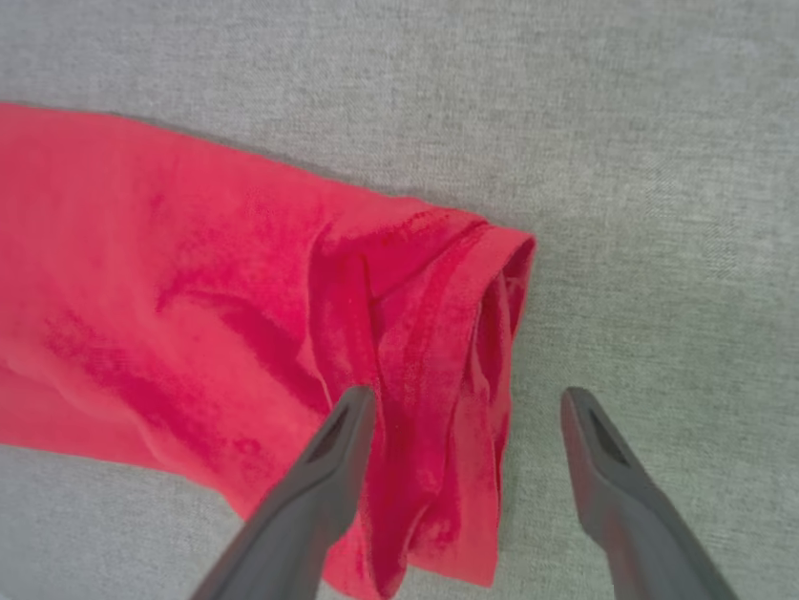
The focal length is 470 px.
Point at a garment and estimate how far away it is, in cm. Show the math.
Position in the image: (136, 291)
Opposite edges: (134, 464), (221, 146)
Span in the image = sqrt((221 - 134)^2 + (464 - 146)^2) = 330 px
Physical span: about 12.6 cm
Distance = focal length * physical span / span in the image = 470 * 12.6 / 330 = 17.9 cm
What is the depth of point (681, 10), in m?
0.134
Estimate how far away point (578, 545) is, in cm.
15.3
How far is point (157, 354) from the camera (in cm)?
17.2
